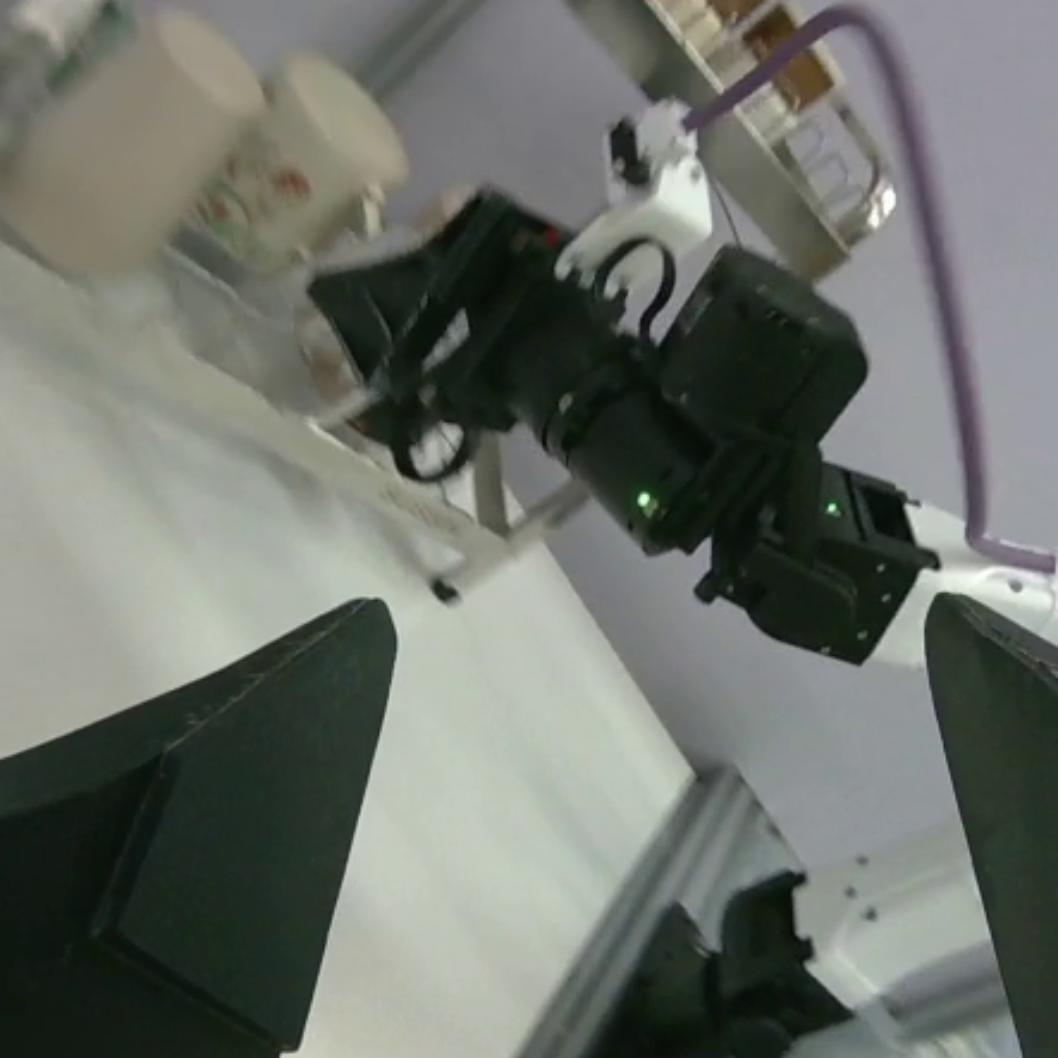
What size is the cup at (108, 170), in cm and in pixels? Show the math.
Actual size ≈ 14.8 cm
Edges: (39, 256), (217, 35)
Apparent size = sqrt((217 - 39)^2 + (256 - 35)^2) = 284 px
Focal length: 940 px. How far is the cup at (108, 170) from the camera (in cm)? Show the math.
Depth = focal length * actual size / apparent size = 940 * 14.8 / 284 = 49.0 cm
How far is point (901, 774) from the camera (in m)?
0.85
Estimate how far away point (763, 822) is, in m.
0.88
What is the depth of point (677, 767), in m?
0.82
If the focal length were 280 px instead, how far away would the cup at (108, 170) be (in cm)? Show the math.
Depth = focal length * actual size / apparent size = 280 * 14.8 / 284 = 14.6 cm
